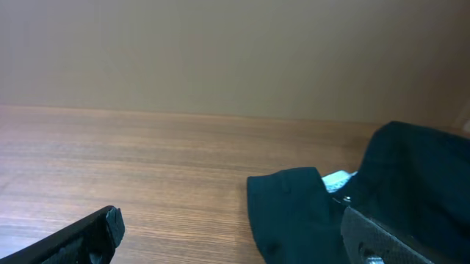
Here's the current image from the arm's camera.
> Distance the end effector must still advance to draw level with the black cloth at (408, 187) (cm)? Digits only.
20.0
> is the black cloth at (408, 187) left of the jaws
No
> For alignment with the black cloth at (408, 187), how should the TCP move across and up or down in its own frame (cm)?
24.7 to the right, 13.9 down
